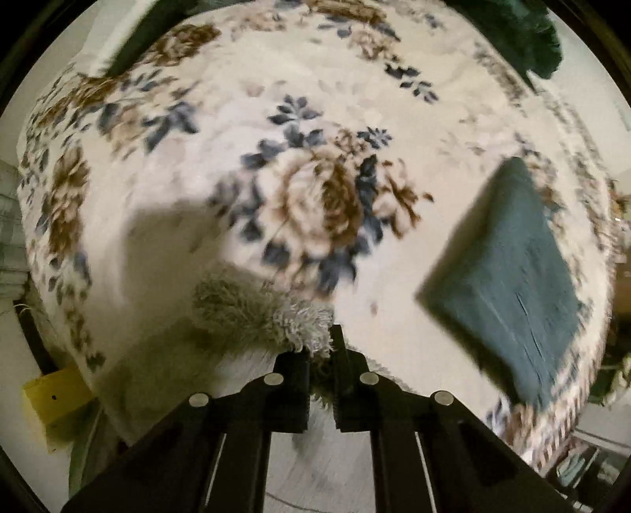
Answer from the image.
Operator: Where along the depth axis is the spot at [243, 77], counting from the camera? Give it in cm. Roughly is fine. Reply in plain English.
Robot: The depth of the spot at [243, 77] is 20 centimetres.
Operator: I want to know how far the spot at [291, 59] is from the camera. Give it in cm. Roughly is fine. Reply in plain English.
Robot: The camera is separated from the spot at [291, 59] by 22 centimetres.
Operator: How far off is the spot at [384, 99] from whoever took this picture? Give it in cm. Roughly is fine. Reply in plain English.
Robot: The depth at the spot at [384, 99] is 23 centimetres.
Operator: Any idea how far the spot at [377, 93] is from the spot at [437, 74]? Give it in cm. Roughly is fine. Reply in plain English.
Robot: The spot at [377, 93] and the spot at [437, 74] are 16 centimetres apart.
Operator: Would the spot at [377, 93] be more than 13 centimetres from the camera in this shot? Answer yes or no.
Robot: Yes
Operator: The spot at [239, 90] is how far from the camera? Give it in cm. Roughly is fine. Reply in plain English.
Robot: The spot at [239, 90] has a depth from the camera of 20 centimetres.
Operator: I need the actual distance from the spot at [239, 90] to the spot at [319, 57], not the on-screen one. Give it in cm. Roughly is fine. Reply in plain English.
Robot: Measured point to point, the spot at [239, 90] and the spot at [319, 57] are 12 centimetres apart.
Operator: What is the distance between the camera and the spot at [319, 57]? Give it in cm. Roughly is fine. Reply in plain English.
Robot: Looking through the camera, the spot at [319, 57] is about 22 centimetres away.
